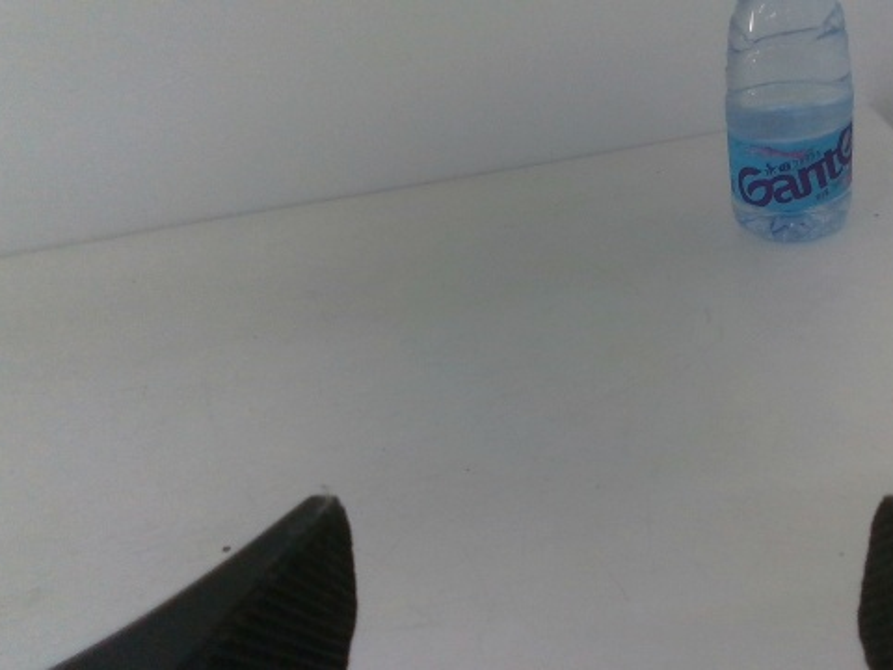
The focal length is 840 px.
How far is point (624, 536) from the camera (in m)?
0.31
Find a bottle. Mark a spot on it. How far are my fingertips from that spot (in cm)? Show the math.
Where the fingertips would meet: pixel (610, 557), depth ≈ 11.9 cm
Bottle: pixel (789, 75), depth ≈ 41.8 cm
Forward = object depth − fingertip depth = 41.8 − 11.9 = 29.9 cm
Right of the fingertips ≈ 10.5 cm
Down from the fingertips ≈ -15.9 cm
Straight-line distance = √(forward² + right² + down²) = √(29.9² + 10.5² + (-15.9)²) = 35.5 cm
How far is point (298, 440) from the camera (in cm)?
39.4
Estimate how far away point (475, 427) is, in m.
0.38
